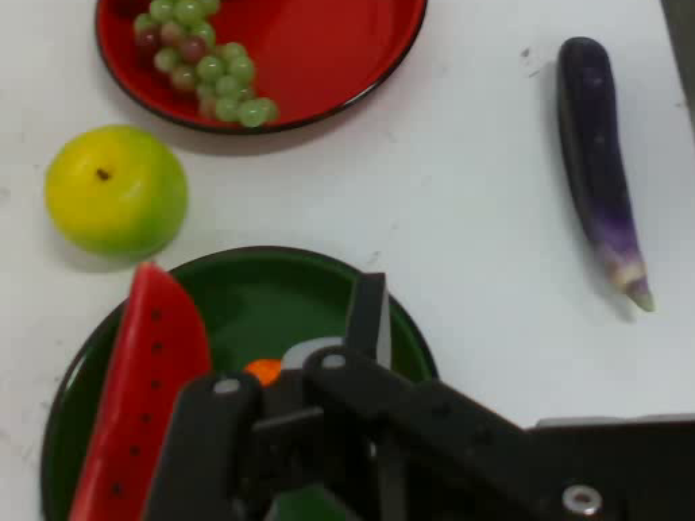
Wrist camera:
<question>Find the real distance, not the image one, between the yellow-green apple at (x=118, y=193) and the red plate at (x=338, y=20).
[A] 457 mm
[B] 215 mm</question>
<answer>B</answer>
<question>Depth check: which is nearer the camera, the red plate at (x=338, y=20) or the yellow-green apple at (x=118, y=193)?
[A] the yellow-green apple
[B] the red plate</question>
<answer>A</answer>
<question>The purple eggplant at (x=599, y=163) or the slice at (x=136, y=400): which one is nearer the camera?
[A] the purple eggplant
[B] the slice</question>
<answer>B</answer>
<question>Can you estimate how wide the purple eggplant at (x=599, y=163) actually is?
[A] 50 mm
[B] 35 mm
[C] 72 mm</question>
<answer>B</answer>
